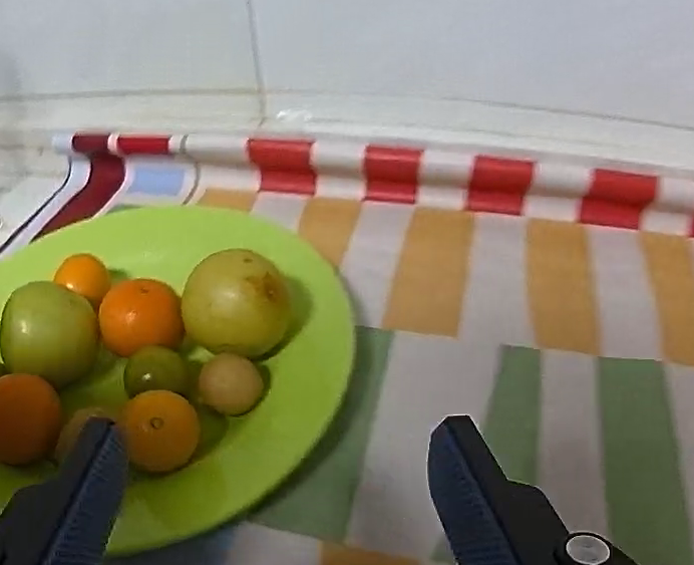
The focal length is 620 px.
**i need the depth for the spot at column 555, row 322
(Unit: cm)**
30.1 centimetres

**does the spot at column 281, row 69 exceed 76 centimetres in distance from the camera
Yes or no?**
no

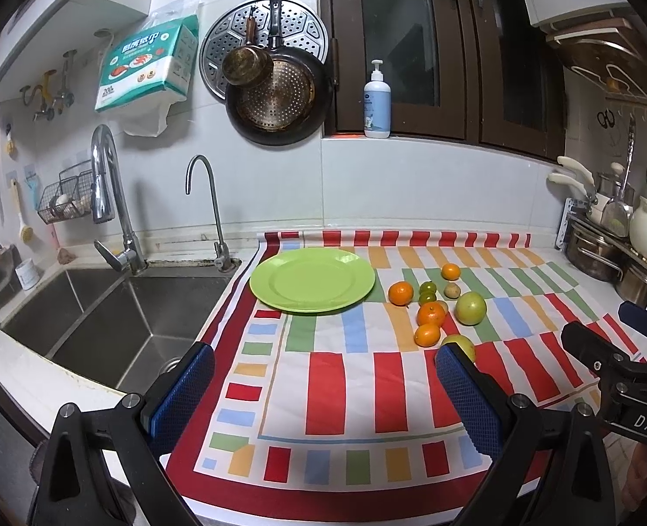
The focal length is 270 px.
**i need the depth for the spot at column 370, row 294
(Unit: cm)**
44.5 centimetres

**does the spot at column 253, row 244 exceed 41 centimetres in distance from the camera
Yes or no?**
yes

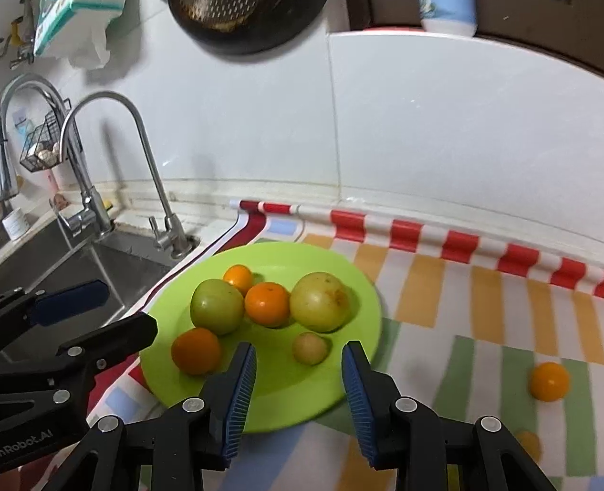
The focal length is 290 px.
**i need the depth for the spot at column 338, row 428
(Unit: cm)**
17.4 centimetres

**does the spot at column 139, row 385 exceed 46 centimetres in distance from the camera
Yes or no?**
no

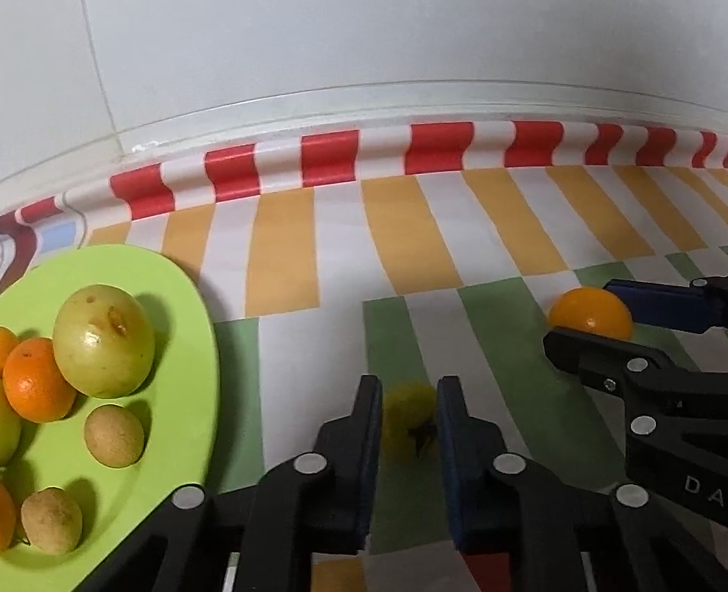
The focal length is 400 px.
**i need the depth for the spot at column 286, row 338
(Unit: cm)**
18.5 centimetres

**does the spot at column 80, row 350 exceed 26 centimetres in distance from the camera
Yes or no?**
no

